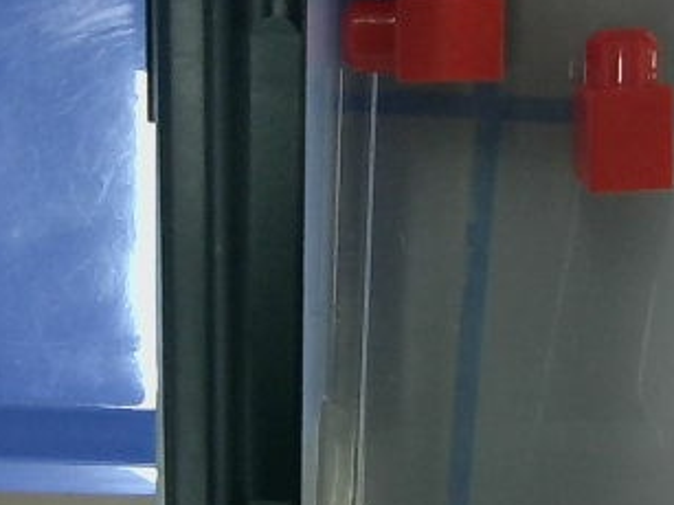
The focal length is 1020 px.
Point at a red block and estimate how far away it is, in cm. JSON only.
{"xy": [626, 117], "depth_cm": 35.6}
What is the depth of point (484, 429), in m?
0.424
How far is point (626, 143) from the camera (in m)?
0.358
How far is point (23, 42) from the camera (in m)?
0.389
